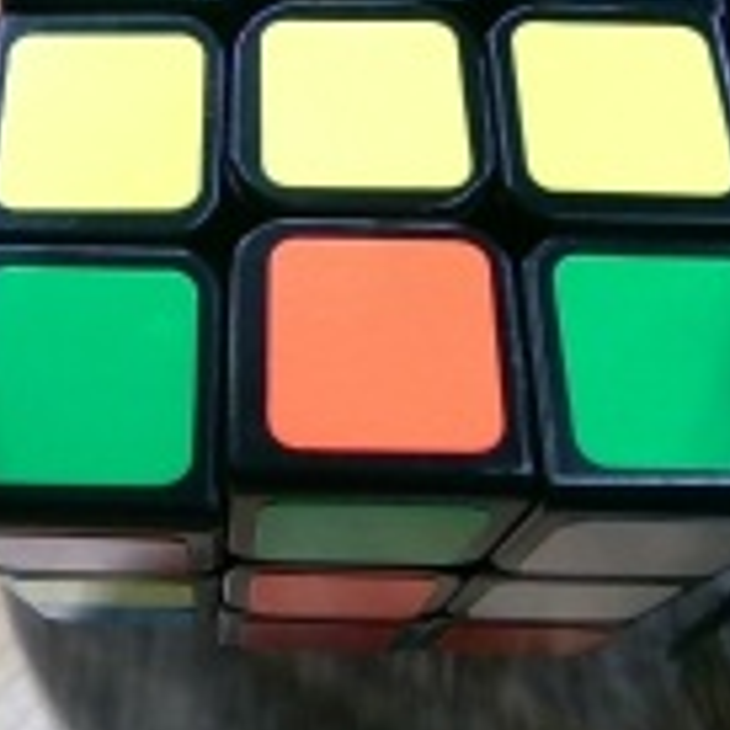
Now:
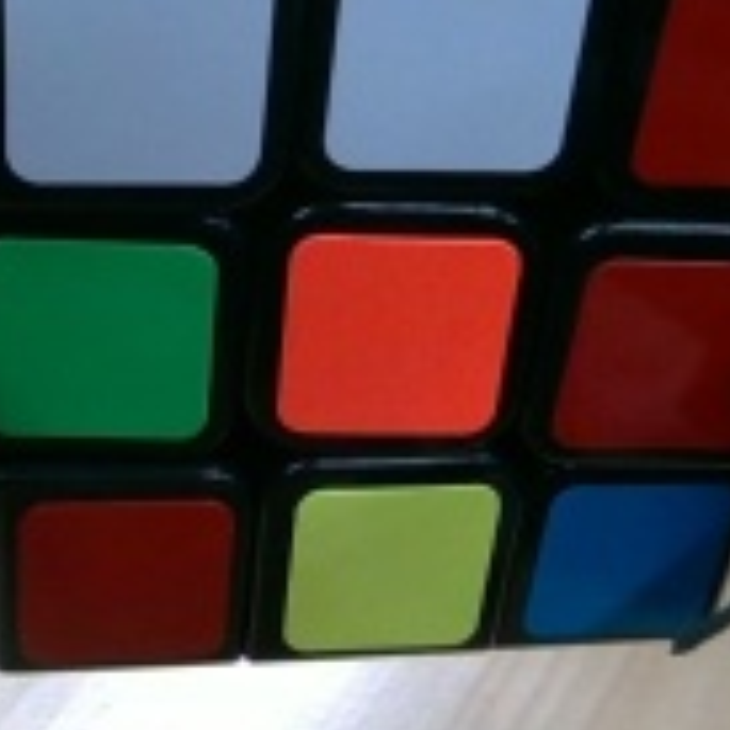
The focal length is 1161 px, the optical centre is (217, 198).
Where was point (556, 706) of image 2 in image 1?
out of view
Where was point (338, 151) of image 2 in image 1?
moved
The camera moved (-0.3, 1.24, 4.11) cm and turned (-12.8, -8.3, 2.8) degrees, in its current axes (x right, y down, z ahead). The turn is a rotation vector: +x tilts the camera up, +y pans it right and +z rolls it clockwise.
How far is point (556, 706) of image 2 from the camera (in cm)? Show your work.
Same point in image 1: out of view, so can't triangulate
Estimated depth: about 17.3 cm
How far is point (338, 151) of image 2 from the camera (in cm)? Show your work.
Same point in image 1: it moved, so can't triangulate
Estimated depth: about 7.4 cm
